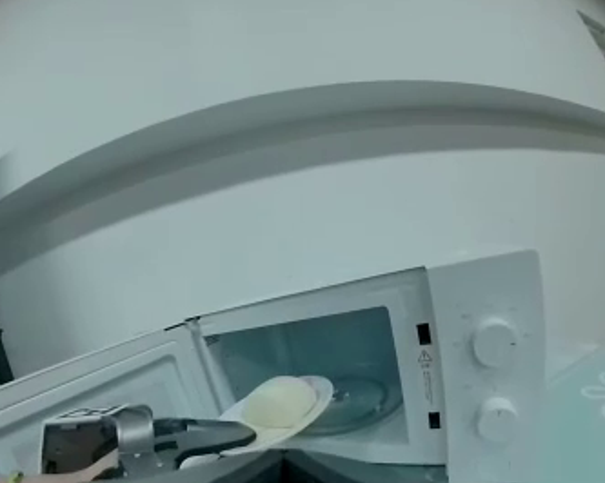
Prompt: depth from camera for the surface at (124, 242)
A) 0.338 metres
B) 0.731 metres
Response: B

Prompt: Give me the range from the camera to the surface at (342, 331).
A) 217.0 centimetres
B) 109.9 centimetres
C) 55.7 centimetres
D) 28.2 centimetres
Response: C

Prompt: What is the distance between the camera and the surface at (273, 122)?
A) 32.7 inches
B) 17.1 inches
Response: A

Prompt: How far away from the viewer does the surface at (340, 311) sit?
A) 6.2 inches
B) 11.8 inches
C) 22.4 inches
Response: B

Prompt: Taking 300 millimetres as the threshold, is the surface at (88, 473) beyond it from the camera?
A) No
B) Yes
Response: A

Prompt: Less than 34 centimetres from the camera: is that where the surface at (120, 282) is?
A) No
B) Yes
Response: A

